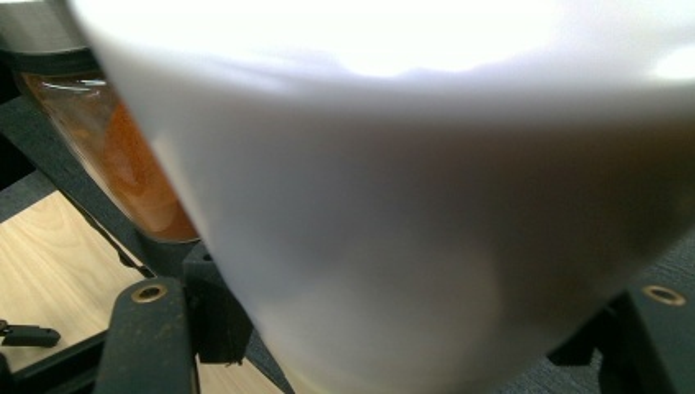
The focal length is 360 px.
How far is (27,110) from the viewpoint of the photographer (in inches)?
8.87

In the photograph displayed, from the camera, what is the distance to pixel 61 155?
200 millimetres

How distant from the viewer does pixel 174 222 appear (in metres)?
0.14

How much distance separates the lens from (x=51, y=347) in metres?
0.34

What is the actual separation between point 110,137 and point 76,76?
18 millimetres

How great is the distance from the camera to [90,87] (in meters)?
0.09

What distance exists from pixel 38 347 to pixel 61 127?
14.08 inches

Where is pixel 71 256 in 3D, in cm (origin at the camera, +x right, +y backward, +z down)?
(-31.3, -40.1, 6.8)

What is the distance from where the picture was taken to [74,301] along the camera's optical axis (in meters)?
0.37

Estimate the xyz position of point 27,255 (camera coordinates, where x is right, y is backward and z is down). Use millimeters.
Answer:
(-365, -404, 67)

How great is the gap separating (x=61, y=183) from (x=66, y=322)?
24.9cm

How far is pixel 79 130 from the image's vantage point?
0.326 feet

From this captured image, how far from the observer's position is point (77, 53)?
8.6 centimetres

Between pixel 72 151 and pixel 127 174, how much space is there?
0.053 feet

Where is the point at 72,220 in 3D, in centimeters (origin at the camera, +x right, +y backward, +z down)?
(-33.6, -43.4, 3.0)

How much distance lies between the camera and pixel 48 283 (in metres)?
0.38
